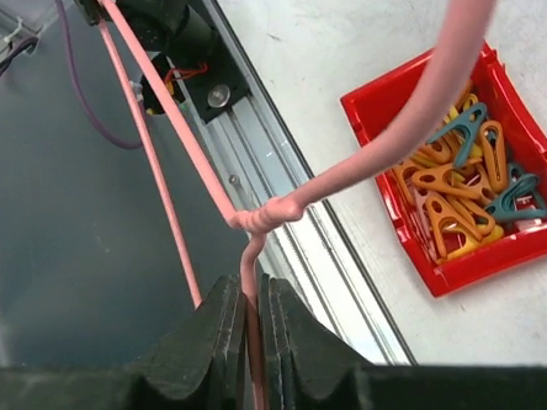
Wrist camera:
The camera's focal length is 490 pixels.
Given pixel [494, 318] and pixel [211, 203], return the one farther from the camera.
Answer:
Pixel [211, 203] sits farther back.
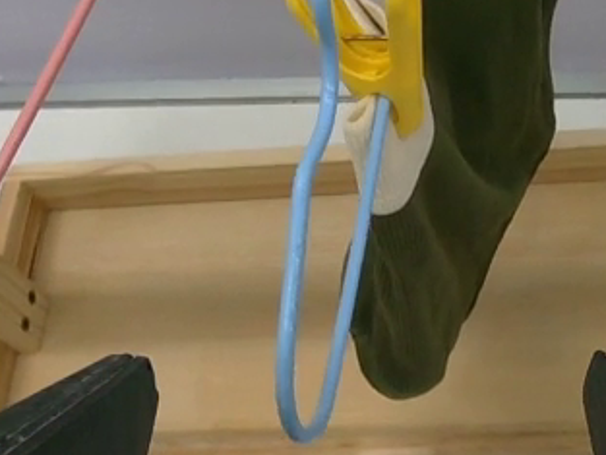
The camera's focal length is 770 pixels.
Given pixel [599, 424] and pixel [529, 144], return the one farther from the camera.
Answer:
Pixel [529, 144] sits farther back.
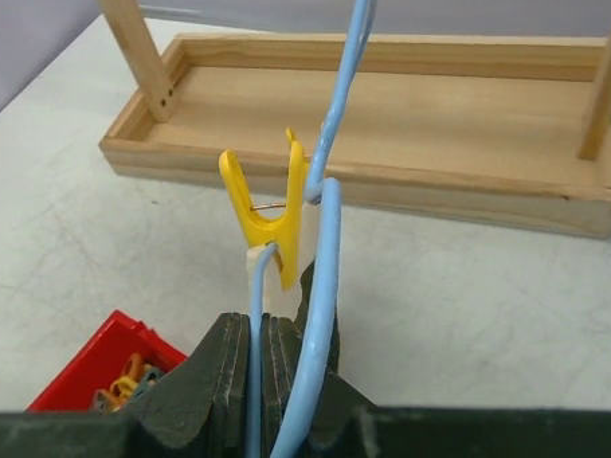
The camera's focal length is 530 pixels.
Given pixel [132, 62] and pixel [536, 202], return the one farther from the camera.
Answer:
Pixel [132, 62] sits farther back.
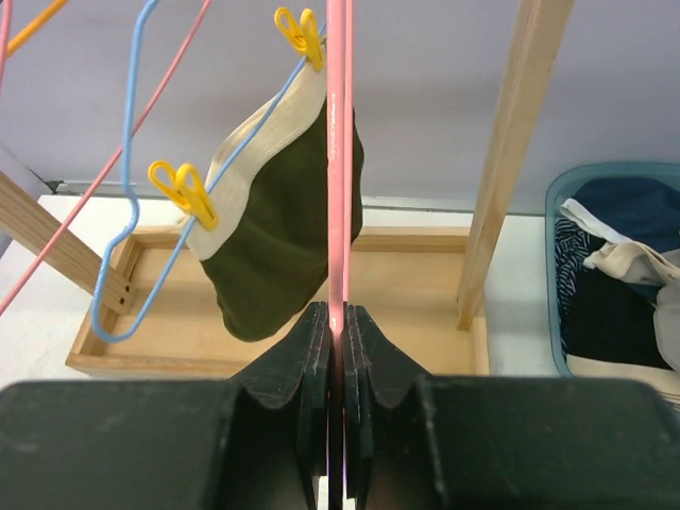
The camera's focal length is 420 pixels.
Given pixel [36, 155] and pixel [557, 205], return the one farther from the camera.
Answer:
Pixel [36, 155] sits farther back.
